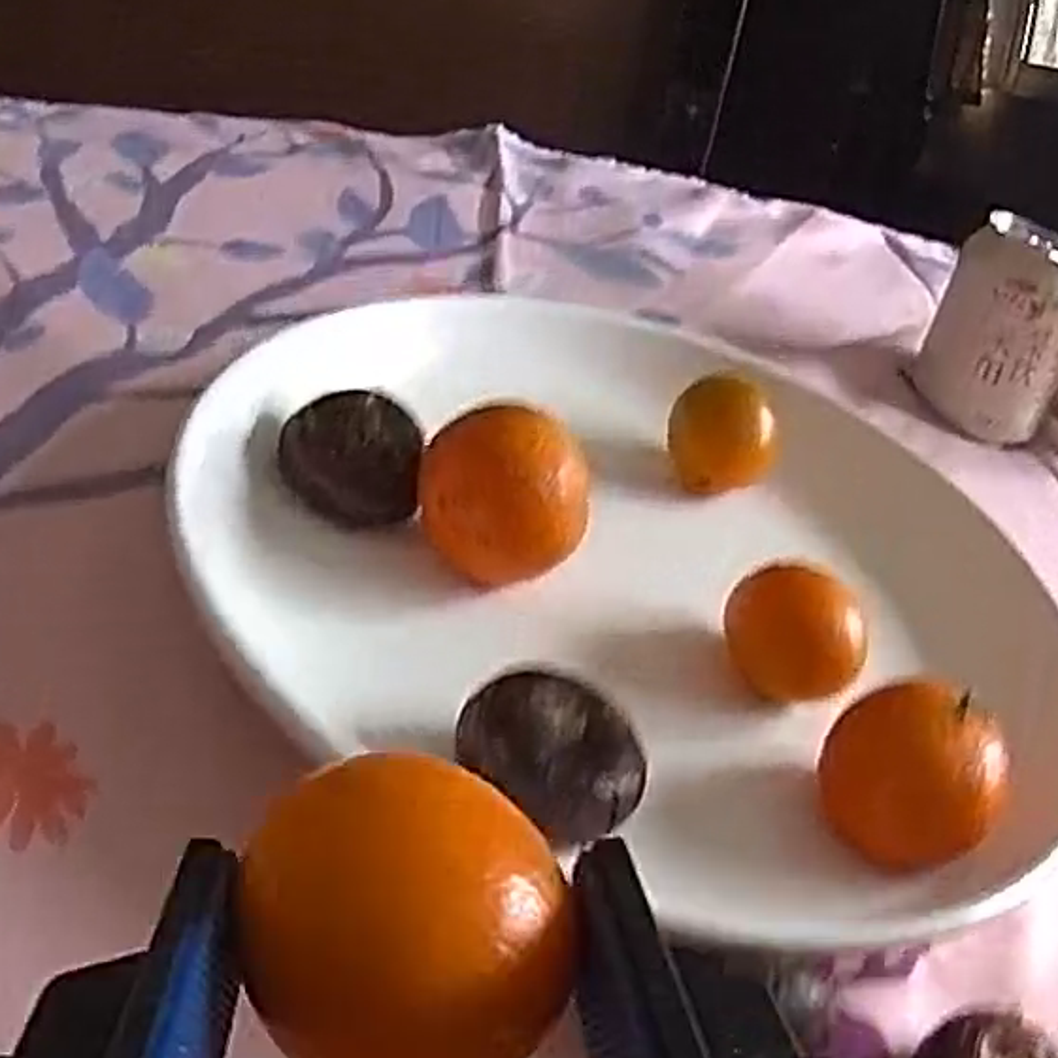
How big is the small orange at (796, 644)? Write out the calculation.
True size ≈ 3.5 cm
Edge pixels: (783, 563), (806, 701)
Apparent size = √((806 − 783)² + (701 − 563)²) = 140 px
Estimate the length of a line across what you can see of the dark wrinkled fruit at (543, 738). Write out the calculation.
True size ≈ 4.0 cm
Edge pixels: (483, 687), (631, 813)
Apparent size = √((631 − 483)² + (813 − 687)²) = 194 px
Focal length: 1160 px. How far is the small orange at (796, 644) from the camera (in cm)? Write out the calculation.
Depth = focal length × true size / apparent size = 1160 × 3.5 / 140 = 29.0 cm
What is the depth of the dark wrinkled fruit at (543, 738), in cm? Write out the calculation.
Depth = focal length × true size / apparent size = 1160 × 4.0 / 194 = 23.9 cm
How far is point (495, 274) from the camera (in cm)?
46.8
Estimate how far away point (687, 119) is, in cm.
111.4
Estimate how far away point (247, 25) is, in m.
1.035
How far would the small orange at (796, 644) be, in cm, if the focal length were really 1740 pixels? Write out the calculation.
Depth = focal length × true size / apparent size = 1740 × 3.5 / 140 = 43.5 cm
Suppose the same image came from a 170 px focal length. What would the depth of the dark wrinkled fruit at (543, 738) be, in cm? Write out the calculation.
Depth = focal length × true size / apparent size = 170 × 4.0 / 194 = 3.5 cm
